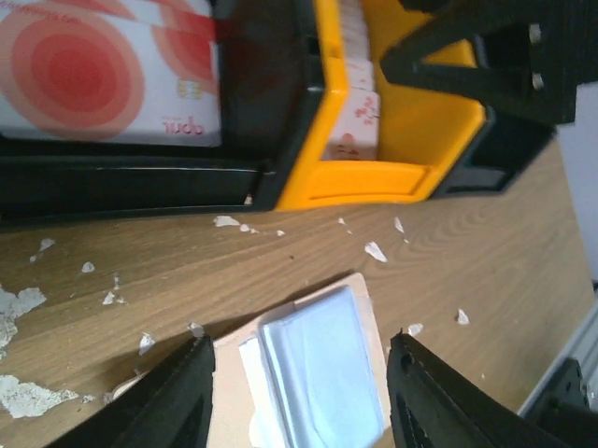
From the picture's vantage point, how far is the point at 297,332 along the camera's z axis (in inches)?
7.84

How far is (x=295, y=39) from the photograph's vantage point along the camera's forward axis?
0.139 metres

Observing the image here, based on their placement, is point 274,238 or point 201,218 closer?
point 201,218

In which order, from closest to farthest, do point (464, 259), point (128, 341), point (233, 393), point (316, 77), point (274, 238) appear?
point (316, 77) < point (128, 341) < point (233, 393) < point (274, 238) < point (464, 259)

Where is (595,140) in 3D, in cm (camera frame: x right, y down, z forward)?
(41.4, -12.2, 50.3)

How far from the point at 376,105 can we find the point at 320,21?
0.121 m

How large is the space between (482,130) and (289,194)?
128mm

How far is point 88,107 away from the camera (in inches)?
5.95

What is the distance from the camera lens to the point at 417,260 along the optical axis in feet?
0.943

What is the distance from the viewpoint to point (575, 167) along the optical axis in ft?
1.711

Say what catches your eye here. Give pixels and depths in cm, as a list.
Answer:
- holder (229,393): 18.1 cm

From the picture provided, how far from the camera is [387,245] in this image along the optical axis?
0.268m

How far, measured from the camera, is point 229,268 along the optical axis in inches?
7.60

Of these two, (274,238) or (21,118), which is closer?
(21,118)

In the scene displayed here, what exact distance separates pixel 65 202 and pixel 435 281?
0.868 ft

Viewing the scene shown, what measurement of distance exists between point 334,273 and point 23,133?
17.3cm

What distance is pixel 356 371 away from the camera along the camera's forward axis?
22.6 centimetres

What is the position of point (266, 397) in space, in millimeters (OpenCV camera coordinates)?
(-16, 88, 190)
